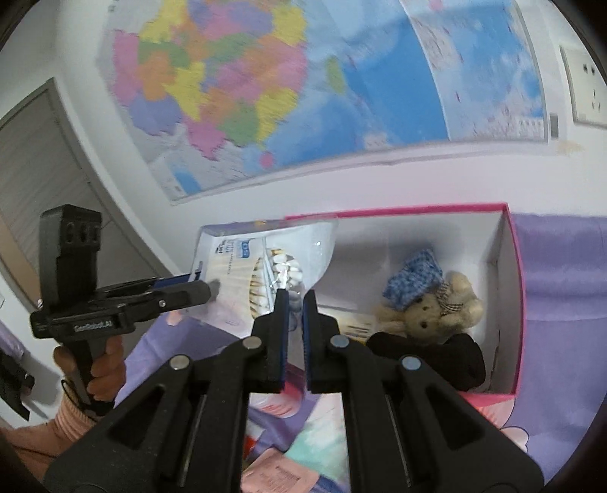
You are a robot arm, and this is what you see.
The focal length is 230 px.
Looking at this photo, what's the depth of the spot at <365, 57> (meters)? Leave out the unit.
0.185

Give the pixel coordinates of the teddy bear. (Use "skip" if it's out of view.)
<429, 315>

